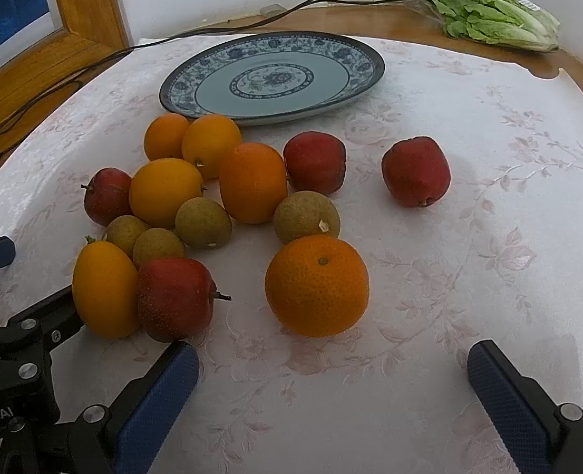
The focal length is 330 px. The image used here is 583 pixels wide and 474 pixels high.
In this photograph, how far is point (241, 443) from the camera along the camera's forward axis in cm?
9.6

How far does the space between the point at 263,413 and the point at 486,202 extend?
145 millimetres

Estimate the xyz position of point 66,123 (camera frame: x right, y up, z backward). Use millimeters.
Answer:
(-243, 121, -270)

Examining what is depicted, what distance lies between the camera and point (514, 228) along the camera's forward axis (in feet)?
0.444

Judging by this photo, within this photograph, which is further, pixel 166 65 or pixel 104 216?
pixel 166 65

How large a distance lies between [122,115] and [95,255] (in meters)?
0.196

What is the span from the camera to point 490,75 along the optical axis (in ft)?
0.804

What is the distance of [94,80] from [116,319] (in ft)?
1.297

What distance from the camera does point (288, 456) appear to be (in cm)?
9.2

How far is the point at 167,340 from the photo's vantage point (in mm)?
108

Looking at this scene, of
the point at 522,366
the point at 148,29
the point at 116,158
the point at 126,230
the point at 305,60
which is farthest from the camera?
the point at 148,29

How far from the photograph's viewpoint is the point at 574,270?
115 millimetres

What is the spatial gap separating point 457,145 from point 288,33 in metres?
0.210

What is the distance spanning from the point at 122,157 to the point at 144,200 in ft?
0.298

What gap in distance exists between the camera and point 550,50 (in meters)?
0.292

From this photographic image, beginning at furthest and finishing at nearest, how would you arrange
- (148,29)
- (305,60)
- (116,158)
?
(148,29) → (305,60) → (116,158)

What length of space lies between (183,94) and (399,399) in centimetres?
25.0

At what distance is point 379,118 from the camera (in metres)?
0.201

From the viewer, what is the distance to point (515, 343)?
0.102 meters

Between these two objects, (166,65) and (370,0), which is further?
(370,0)

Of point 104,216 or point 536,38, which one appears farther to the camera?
point 536,38

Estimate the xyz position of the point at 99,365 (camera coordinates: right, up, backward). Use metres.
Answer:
(-0.086, -0.054, -0.116)

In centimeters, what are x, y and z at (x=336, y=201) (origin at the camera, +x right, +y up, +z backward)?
(2.2, 1.8, -15.7)
